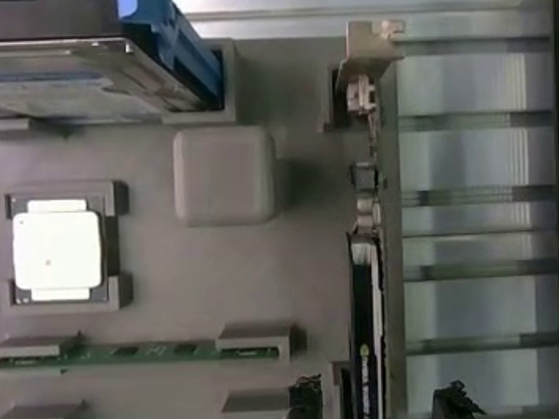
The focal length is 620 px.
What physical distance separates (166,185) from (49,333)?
0.10m

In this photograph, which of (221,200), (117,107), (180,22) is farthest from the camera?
(117,107)

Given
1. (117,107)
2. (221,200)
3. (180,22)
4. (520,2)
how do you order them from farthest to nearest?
(520,2) → (117,107) → (180,22) → (221,200)

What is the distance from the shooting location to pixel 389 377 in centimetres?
24.5

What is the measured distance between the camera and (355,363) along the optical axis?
0.25 meters

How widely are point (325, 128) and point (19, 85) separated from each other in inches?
5.41

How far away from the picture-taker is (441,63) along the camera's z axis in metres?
0.32

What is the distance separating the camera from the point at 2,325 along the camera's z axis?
1.092 feet

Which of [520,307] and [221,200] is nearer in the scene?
[221,200]

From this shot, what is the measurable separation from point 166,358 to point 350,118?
0.479ft

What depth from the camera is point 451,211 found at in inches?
12.57

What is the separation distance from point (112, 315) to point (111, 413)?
5.1 centimetres

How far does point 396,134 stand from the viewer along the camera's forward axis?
31.6cm

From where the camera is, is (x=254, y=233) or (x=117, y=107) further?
(x=254, y=233)

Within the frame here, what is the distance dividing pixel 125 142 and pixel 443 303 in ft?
0.60

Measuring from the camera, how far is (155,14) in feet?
0.57

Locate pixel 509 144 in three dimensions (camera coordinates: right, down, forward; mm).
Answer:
(121, -34, 315)

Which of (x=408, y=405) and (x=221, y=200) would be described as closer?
(x=221, y=200)

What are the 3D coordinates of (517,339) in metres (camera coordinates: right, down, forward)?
(0.126, 0.069, 0.317)

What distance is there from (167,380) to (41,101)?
6.02 inches

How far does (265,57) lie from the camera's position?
1.049 ft

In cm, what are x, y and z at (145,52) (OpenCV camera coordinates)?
(-3.9, -4.6, 18.7)

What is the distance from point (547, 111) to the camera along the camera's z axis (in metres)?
0.31
